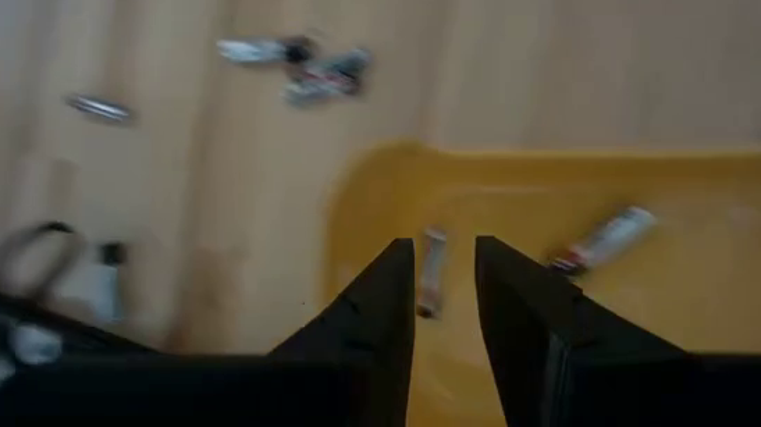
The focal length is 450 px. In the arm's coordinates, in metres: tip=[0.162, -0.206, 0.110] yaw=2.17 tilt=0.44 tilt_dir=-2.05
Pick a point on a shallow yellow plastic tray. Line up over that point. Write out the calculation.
Shallow yellow plastic tray: pixel (725, 280)
Going straight down, the gripper lands at: (469, 227)
Offset right in the image ≈ 0.109 m
Offset up in the image ≈ -0.021 m
Image right, in the arm's axes = (cos(yaw), sin(yaw)) = (cos(2.17), sin(2.17)) = (-0.564, 0.826)
Image up, in the arm's axes = (-sin(yaw), cos(yaw)) = (-0.826, -0.564)
Move = offset right · image right + offset up · image up = 0.109 · (-0.564, 0.826) + (-0.021) · (-0.826, -0.564) = (-0.044, 0.102) m
Target = tip + move = (0.162, -0.206) + (-0.044, 0.102) = (0.118, -0.104) m
Distance to move = √((-0.044)² + 0.102²) = 0.111 m
Already lined up (within 0.02 m)? 0.111 ≥ 0.02, so no
